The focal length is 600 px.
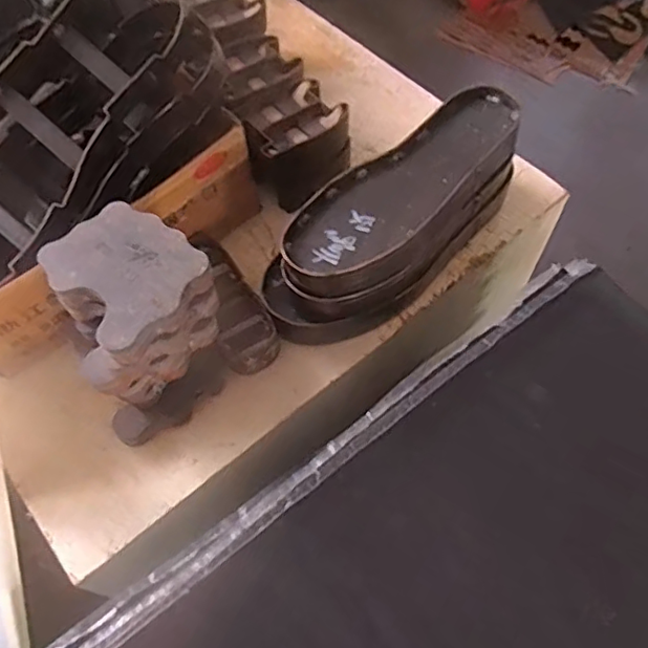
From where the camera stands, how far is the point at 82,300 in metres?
0.40

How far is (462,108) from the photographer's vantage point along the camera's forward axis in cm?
53.8

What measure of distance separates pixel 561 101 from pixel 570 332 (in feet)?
5.35

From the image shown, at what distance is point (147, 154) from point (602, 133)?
5.626ft

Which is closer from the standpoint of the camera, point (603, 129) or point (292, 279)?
point (292, 279)

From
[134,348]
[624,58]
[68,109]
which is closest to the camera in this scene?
[134,348]

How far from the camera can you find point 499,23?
1874mm

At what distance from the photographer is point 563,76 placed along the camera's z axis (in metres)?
1.81

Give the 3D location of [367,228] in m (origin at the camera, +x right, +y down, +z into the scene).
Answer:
(0.035, -0.076, 0.478)

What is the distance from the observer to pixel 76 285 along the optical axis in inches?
15.36

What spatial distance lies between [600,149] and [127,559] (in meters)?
1.84

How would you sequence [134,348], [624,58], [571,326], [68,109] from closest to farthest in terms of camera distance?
1. [134,348]
2. [571,326]
3. [68,109]
4. [624,58]

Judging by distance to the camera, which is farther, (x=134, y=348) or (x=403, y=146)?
(x=403, y=146)

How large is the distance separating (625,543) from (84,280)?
39.2cm

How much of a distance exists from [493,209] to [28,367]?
450 millimetres

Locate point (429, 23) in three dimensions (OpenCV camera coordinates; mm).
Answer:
(360, -1026, 2056)

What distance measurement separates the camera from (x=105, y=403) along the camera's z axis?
0.50 meters

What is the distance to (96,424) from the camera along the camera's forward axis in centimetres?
49.4

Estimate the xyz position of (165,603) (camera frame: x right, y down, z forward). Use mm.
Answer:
(-100, 176, 375)

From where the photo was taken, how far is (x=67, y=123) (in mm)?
513

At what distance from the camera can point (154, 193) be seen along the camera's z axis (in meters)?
0.48

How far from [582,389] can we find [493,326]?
0.264ft

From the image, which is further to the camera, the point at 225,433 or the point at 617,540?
the point at 225,433
